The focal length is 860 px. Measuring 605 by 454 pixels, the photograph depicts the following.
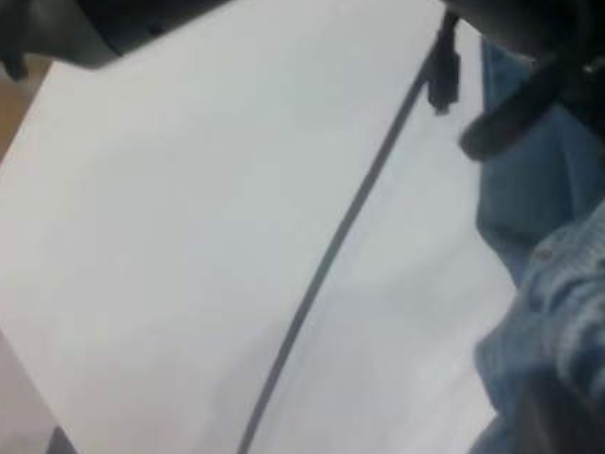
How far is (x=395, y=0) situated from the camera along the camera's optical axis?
0.533m

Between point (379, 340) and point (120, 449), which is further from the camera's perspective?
point (120, 449)

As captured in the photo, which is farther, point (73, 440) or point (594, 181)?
point (73, 440)

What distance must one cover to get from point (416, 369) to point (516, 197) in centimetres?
10.3

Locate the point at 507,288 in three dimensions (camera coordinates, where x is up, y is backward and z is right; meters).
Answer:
(-0.030, -0.430, 0.100)

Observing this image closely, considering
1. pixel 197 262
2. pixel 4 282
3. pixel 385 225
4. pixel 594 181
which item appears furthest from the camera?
pixel 4 282

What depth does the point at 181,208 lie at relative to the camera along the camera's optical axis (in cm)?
62.2

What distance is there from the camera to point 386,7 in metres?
0.536

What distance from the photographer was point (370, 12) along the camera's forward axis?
0.545 metres

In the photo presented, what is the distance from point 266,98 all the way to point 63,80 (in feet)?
0.929

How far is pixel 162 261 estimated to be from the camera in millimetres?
622

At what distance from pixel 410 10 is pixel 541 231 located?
0.581ft

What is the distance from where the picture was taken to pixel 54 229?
0.731 metres

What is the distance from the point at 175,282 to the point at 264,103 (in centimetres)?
14.0

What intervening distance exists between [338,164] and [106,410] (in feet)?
0.827

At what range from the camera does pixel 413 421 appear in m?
0.447

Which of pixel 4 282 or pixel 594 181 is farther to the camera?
pixel 4 282

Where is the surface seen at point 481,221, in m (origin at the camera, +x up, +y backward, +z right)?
(0.003, -0.442, 0.090)

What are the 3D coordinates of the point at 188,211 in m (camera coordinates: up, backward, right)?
(0.011, -0.616, -0.081)

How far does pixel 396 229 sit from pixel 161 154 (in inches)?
9.49

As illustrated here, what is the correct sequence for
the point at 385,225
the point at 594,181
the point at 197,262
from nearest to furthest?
the point at 594,181 < the point at 385,225 < the point at 197,262

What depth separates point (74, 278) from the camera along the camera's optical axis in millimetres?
691

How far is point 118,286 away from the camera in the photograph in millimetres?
650
